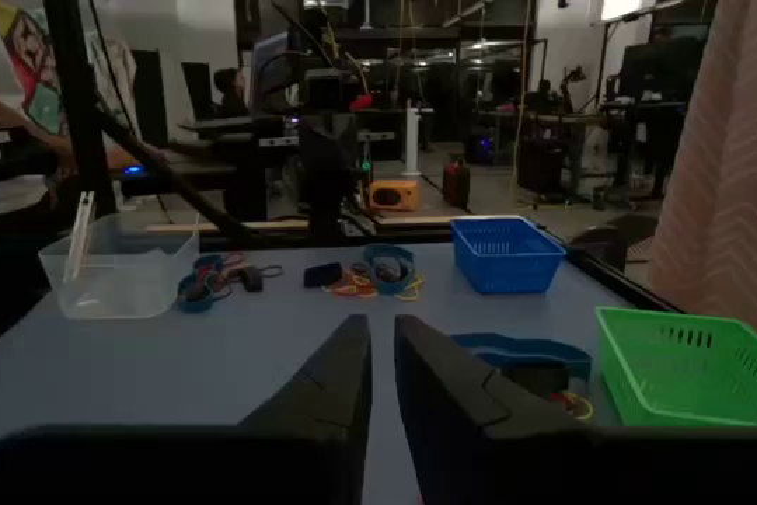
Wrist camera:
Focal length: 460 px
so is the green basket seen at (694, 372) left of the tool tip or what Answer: Nope
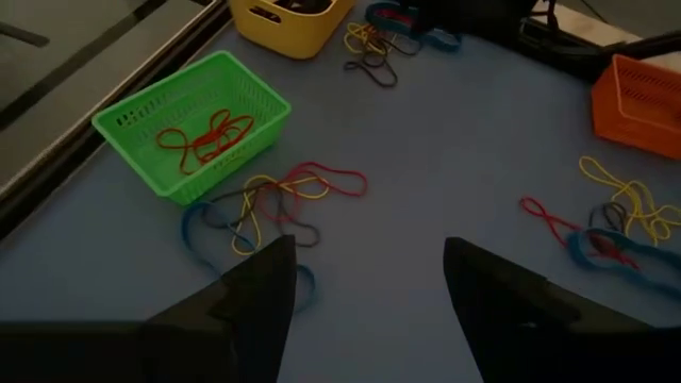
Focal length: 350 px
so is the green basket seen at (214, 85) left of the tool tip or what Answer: Yep
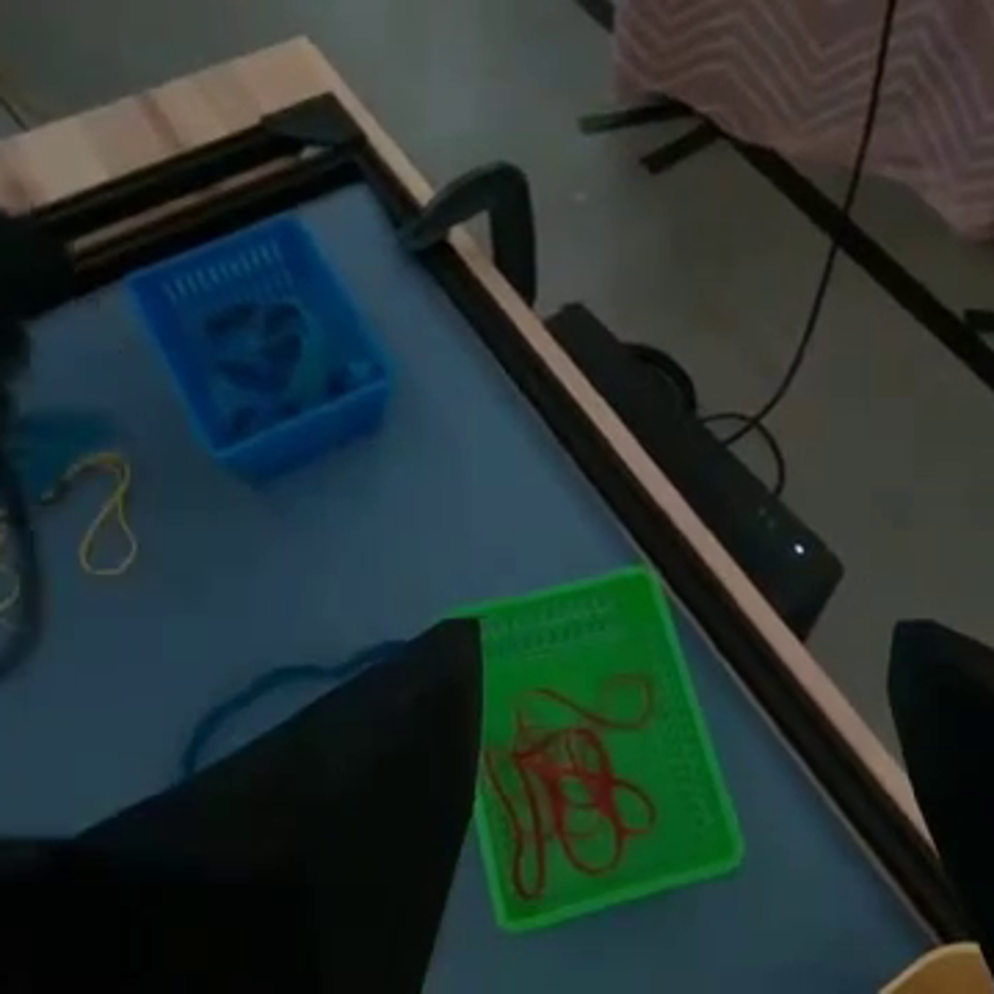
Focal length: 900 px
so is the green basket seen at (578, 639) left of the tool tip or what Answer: Yep
